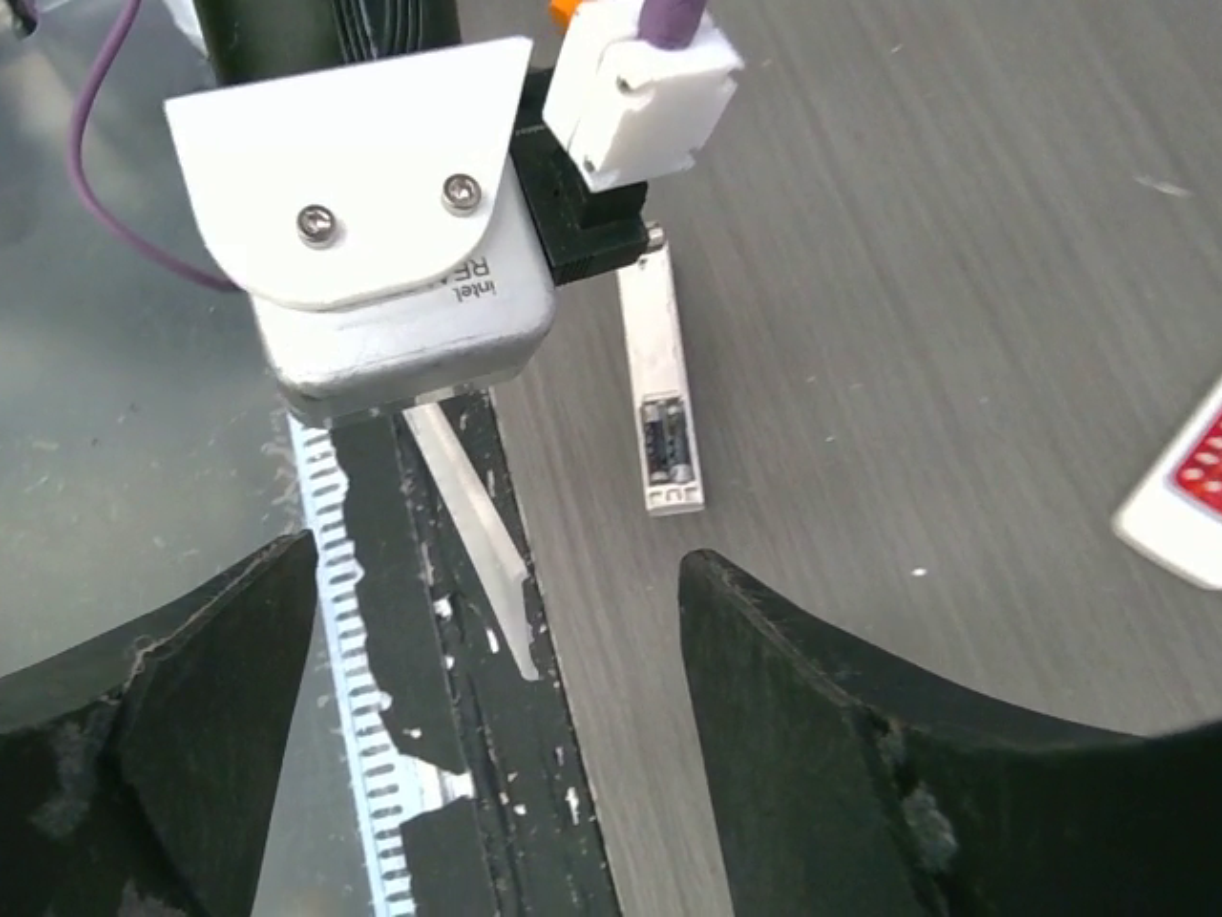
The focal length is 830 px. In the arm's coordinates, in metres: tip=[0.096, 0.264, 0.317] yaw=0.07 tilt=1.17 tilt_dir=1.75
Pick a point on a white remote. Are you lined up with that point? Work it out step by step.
White remote: pixel (1205, 514)
Spot straight below the gripper: (652, 644)
Gap right in the picture: about 0.256 m
Gap up in the picture: about 0.054 m
Picture right, in the arm's axes = (cos(yaw), sin(yaw)) = (cos(0.07), sin(0.07)) = (0.998, 0.070)
Picture up, in the arm's axes = (-sin(yaw), cos(yaw)) = (-0.070, 0.998)
Move = gap right * picture right + gap up * picture up = 0.256 * (0.998, 0.070) + 0.054 * (-0.070, 0.998) = (0.252, 0.072) m
Goal = tip + move = (0.096, 0.264) + (0.252, 0.072) = (0.348, 0.336) m
Length of the move = sqrt(0.252^2 + 0.072^2) = 0.262 m
Lined up (within 0.02 m)? 0.262 >= 0.02, so no
